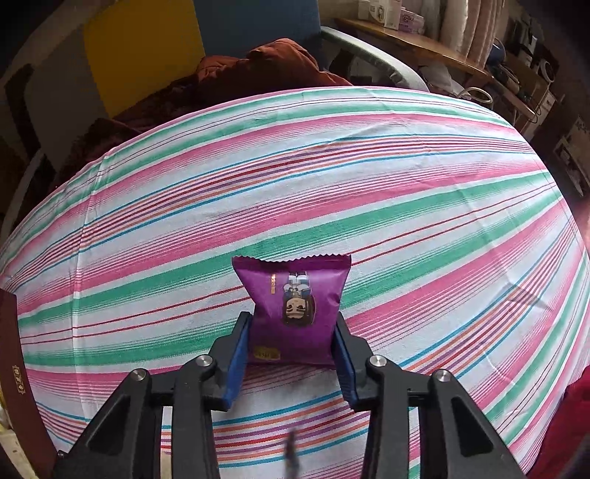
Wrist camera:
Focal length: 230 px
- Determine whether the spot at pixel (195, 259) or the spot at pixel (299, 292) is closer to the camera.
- the spot at pixel (299, 292)
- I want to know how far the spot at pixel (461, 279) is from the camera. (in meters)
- 0.134 m
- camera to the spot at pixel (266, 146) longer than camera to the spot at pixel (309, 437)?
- yes
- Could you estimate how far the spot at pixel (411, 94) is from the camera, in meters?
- 0.238 m
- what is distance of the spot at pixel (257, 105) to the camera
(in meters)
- 0.216 m
